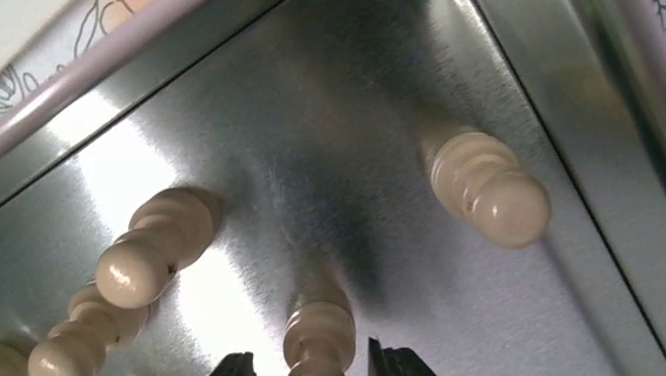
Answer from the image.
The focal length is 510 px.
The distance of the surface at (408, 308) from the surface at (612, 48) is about 2.6 in.
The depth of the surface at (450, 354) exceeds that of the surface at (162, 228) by 1.0 in.
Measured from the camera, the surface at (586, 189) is 4.1 in away.
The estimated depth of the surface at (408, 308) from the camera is 4.3 in.
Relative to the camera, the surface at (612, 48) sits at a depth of 3.8 in.
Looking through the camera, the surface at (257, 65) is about 3.8 in away.
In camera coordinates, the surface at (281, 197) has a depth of 4.1 in.
